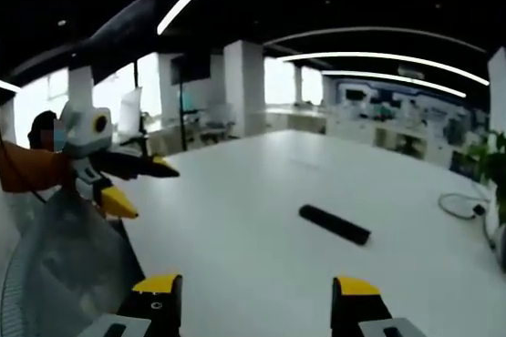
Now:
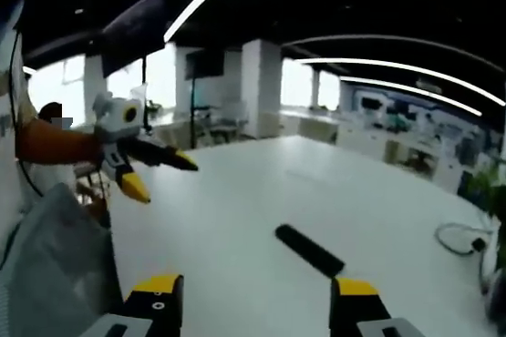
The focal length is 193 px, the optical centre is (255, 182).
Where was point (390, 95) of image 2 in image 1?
[373, 85]
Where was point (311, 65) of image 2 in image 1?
[292, 62]
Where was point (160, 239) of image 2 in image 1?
[185, 233]
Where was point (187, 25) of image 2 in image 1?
[169, 29]
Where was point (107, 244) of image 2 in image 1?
[124, 247]
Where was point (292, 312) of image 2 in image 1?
hidden
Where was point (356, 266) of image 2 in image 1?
[379, 235]
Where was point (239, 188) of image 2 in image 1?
[250, 179]
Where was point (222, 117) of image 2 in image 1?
[210, 120]
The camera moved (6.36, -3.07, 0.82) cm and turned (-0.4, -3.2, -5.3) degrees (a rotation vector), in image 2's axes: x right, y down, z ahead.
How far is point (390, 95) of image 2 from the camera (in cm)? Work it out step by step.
In image 1: (373, 85)
Lens distortion: too large to triangulate
Depth by eye ≈ 328.3 cm
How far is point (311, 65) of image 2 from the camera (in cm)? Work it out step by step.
In image 1: (292, 62)
Lens distortion: too large to triangulate
Depth by eye ≈ 442.9 cm
